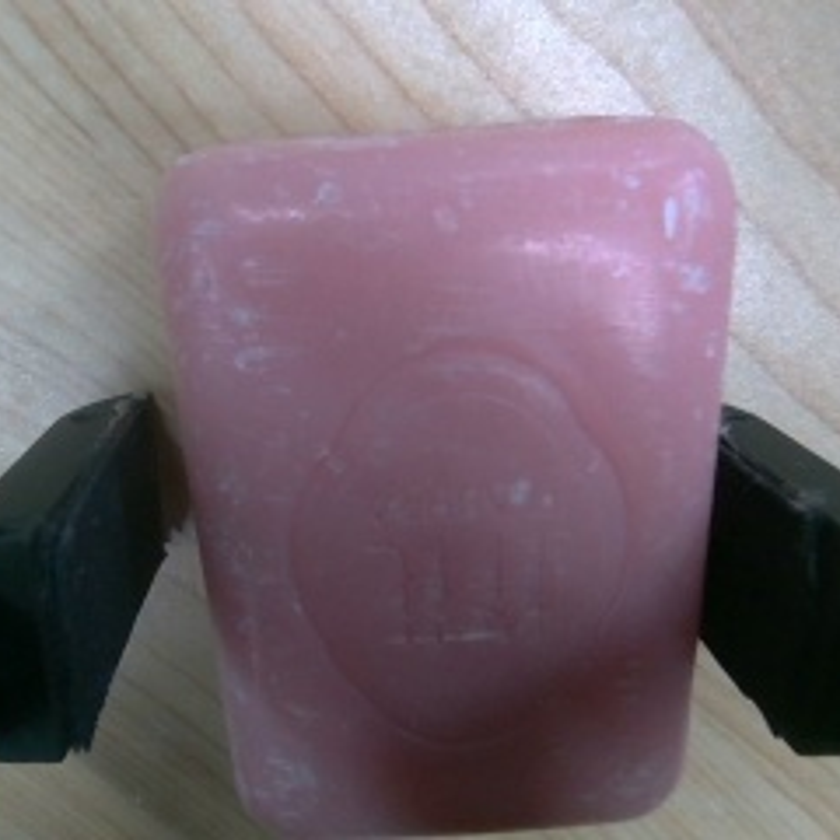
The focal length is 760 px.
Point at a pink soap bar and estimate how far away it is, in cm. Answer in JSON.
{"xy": [446, 292], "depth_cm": 6.2}
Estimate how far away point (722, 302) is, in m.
0.063
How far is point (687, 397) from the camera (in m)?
0.065
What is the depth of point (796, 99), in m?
0.086
